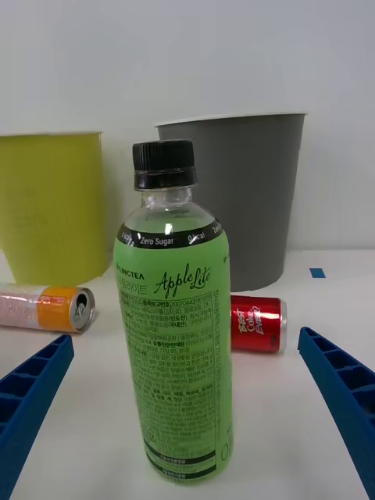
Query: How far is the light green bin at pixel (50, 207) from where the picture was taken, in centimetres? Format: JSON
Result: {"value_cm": 42.3}
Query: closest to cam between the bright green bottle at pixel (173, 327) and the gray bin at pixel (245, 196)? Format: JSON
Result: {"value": "bright green bottle"}
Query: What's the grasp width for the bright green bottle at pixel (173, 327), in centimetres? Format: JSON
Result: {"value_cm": 5.8}
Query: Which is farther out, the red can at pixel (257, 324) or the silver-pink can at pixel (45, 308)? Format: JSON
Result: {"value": "silver-pink can"}
